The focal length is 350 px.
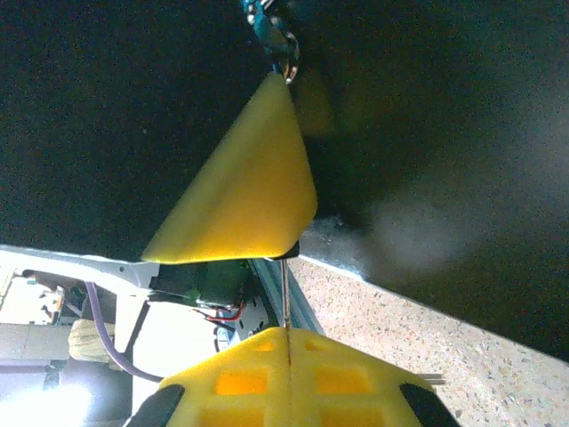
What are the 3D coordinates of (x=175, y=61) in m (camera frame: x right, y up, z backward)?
(-0.016, 0.022, -0.050)

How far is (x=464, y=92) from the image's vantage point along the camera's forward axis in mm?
53

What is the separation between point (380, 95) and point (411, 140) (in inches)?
0.45

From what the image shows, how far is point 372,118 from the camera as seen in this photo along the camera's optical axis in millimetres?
70

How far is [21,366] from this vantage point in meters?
4.199

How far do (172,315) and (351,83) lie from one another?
29.70 inches

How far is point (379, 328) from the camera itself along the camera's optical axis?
0.921 feet

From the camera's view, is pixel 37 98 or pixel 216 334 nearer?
pixel 37 98

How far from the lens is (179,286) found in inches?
15.08

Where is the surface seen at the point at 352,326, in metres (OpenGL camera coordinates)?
(0.059, -0.096, -0.305)

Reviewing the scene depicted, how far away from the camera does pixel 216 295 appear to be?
44.5 centimetres

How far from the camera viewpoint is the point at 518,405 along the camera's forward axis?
18.9 cm

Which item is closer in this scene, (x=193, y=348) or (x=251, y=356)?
(x=251, y=356)

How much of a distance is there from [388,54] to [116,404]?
3.489 m

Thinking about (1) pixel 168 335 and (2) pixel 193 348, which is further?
(1) pixel 168 335

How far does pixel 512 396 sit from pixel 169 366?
25.23 inches

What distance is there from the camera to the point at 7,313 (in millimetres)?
4388

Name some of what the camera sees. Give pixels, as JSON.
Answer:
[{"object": "small key ring", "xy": [284, 53]}]
